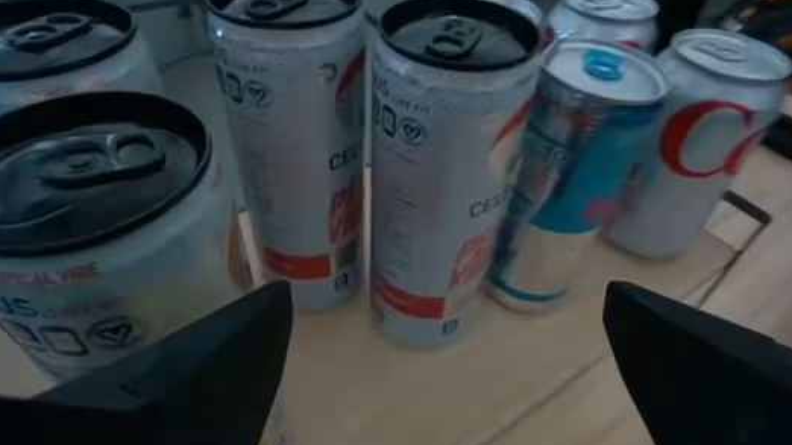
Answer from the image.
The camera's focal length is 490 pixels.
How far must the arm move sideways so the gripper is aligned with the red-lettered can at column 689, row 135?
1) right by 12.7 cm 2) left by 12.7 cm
1

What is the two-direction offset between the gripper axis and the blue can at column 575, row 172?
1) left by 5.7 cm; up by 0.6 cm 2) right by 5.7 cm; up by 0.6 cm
2

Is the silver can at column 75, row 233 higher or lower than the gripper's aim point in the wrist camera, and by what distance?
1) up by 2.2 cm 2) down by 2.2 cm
1

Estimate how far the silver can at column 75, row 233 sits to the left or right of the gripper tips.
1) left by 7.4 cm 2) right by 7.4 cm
1

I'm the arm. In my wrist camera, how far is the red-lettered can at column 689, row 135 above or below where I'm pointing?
Up by 1.3 cm

